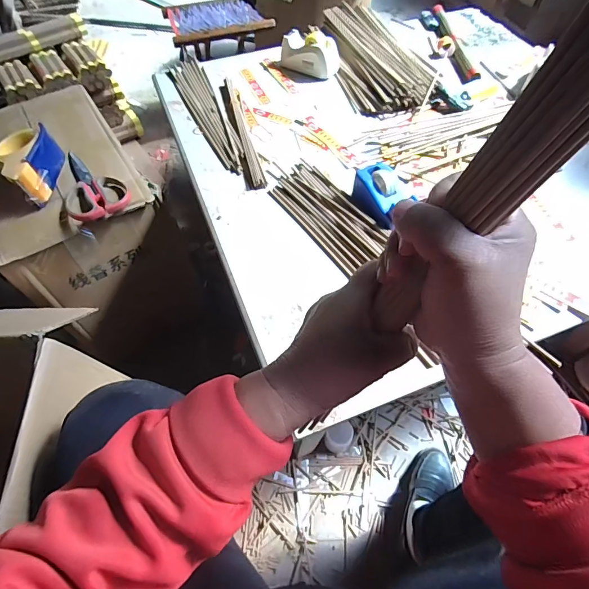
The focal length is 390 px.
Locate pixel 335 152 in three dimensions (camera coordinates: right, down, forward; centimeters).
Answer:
(7.0, -23.9, 66.4)

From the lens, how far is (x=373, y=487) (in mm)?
768

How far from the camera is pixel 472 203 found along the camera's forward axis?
19.6 centimetres

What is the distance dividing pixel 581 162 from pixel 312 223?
0.457 m

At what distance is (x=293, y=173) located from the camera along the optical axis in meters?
0.625

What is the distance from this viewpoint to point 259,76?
2.638ft

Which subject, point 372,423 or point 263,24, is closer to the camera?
point 372,423

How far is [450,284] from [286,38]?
0.779m

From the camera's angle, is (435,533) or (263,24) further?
(263,24)

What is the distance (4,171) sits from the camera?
604 mm

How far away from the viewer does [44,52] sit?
116.7 centimetres

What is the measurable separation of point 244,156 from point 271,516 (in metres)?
0.653

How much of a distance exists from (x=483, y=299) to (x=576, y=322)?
37.2 cm

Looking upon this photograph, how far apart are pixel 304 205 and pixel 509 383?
16.92 inches

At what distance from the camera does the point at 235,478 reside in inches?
9.41

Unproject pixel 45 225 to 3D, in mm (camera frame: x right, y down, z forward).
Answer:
(-394, -109, 623)

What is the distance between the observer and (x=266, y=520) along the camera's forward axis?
2.429ft

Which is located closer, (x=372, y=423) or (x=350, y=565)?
(x=350, y=565)

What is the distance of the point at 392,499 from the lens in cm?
75.6

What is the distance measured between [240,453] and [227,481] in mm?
19

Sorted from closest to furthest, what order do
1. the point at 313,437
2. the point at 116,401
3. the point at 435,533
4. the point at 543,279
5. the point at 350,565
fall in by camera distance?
the point at 116,401
the point at 543,279
the point at 435,533
the point at 350,565
the point at 313,437

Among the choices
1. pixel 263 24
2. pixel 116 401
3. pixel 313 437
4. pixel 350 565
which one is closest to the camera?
pixel 116 401

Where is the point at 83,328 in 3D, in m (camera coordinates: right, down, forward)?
(-0.407, 0.065, 0.760)
